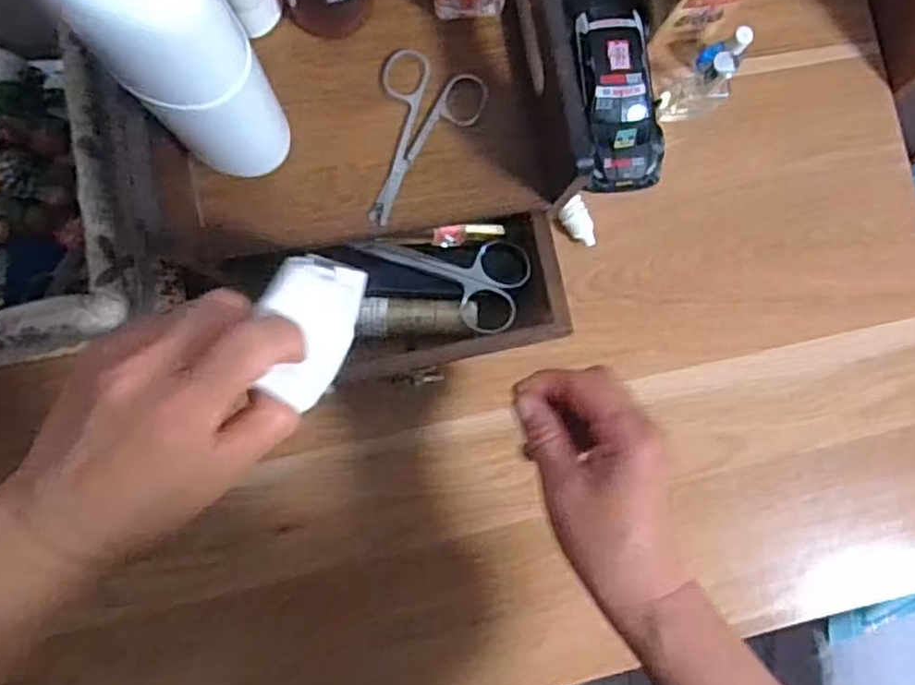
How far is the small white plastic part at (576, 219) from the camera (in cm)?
50.4
